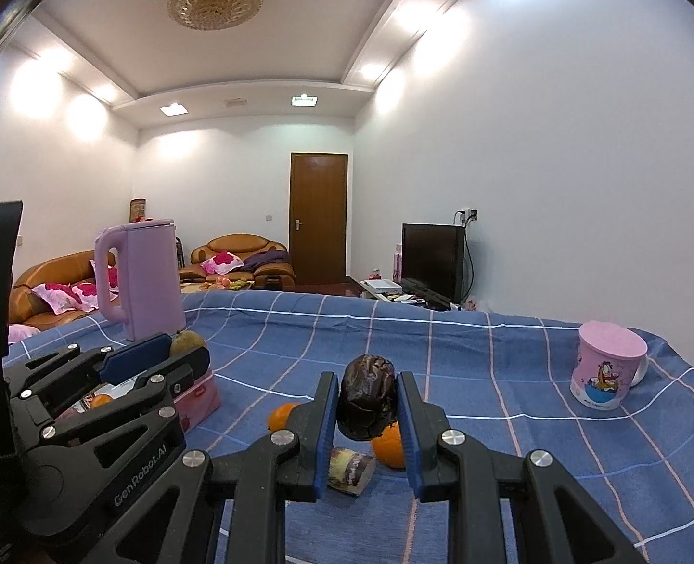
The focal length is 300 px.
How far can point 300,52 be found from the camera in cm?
251.6

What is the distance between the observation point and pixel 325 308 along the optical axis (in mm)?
476

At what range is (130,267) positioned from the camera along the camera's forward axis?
419 mm

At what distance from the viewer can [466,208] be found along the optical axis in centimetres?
168.0

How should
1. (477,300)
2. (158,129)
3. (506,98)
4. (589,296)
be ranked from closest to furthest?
(589,296) < (506,98) < (477,300) < (158,129)

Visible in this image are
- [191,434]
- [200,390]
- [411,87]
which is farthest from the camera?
[411,87]

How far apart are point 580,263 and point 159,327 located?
4.381ft

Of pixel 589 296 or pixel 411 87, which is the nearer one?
pixel 589 296

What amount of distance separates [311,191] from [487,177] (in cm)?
330.0

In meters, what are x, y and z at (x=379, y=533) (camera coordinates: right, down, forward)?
(0.019, 0.161, 0.138)

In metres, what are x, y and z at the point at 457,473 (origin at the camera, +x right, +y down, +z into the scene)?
(0.027, 0.048, 0.059)

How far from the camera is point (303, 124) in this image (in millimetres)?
4154

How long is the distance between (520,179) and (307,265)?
3656 mm

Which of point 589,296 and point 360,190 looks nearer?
point 589,296

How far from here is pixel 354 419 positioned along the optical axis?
105 mm

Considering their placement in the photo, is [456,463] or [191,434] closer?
[456,463]

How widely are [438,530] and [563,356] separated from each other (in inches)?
12.68

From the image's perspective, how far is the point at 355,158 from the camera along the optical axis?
167.49 inches

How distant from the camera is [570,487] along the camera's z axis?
42 millimetres

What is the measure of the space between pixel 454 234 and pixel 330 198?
3.170 metres

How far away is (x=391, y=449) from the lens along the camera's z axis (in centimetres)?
19.7

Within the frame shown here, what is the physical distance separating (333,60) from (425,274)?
272.5 cm

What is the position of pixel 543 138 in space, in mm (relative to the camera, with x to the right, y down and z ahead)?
(869, -674, 1007)
